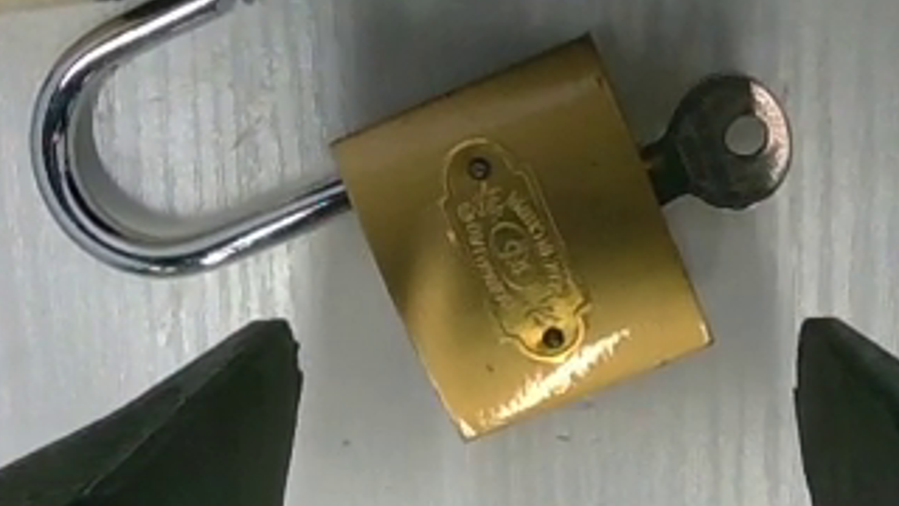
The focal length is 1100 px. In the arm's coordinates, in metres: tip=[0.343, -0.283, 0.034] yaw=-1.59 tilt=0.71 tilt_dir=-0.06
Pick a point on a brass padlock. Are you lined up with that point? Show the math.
Brass padlock: pixel (507, 198)
Spot straight below the gripper: (541, 339)
Error right in the image ≈ -0.004 m
Error up in the image ≈ 0.020 m
Image right, in the arm's axes = (cos(yaw), sin(yaw)) = (cos(-1.59), sin(-1.59)) = (-0.019, -1.000)
Image up, in the arm's axes = (-sin(yaw), cos(yaw)) = (1.000, -0.019)
Move = error right * image right + error up * image up = -0.004 * (-0.019, -1.000) + 0.020 * (1.000, -0.019) = (0.020, 0.004) m
Target = tip + move = (0.343, -0.283) + (0.020, 0.004) = (0.363, -0.279) m
Distance to move = sqrt(0.020^2 + 0.004^2) = 0.02040 m
Lined up (within 0.02 m)? 0.02040 >= 0.02, so no
